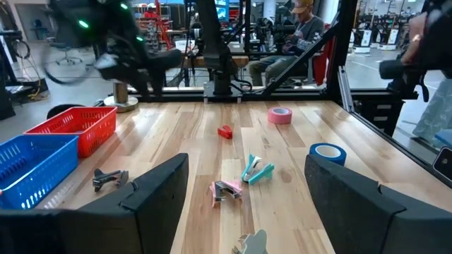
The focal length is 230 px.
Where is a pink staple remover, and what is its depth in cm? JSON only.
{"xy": [222, 186], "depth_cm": 34.7}
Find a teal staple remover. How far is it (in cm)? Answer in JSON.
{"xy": [251, 176], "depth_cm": 38.2}
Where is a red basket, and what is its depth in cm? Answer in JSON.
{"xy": [93, 130], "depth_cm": 45.8}
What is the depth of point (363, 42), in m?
4.036
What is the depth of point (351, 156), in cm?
44.2
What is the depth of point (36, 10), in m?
4.002
